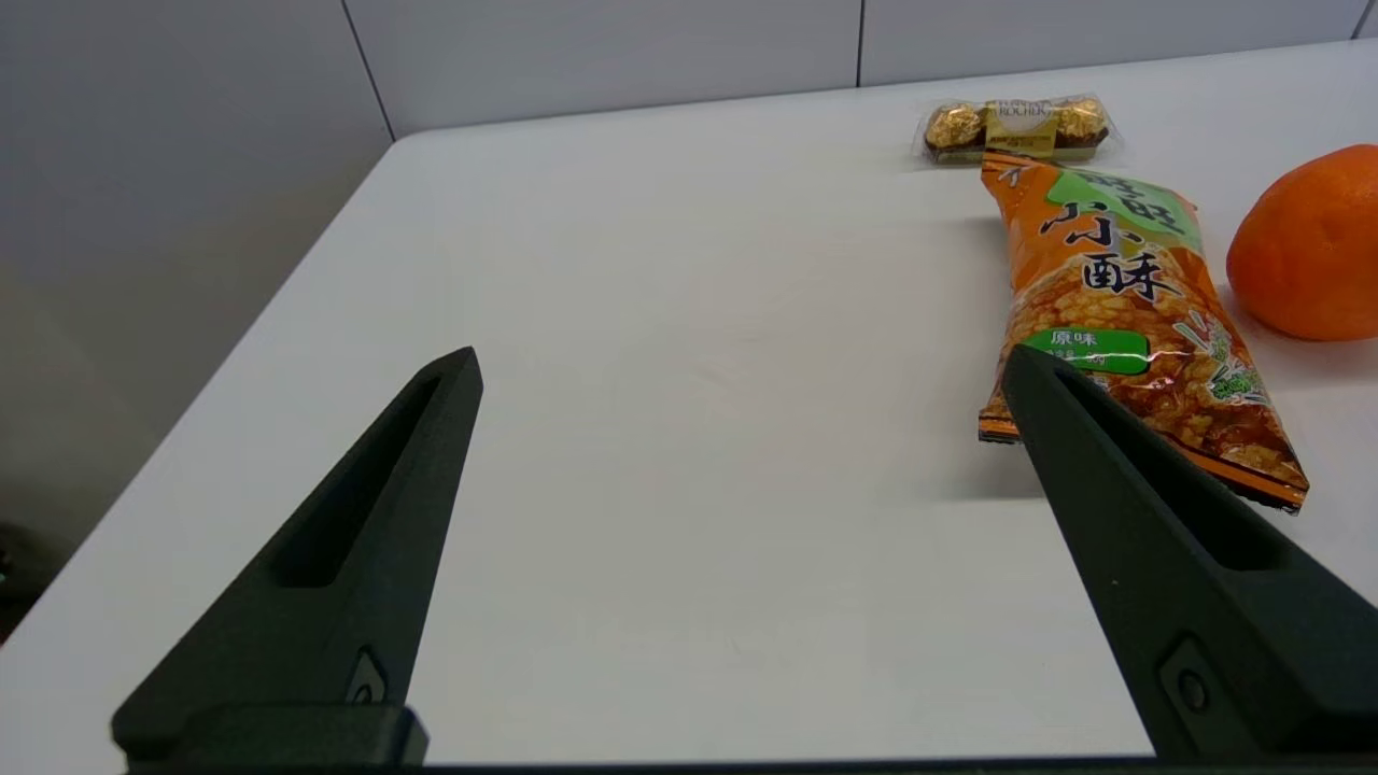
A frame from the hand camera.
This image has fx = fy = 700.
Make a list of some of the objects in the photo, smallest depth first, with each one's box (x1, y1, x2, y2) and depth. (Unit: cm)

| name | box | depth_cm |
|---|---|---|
| orange snack bag | [979, 153, 1309, 511] | 26.0 |
| orange fruit | [1227, 144, 1378, 340] | 26.7 |

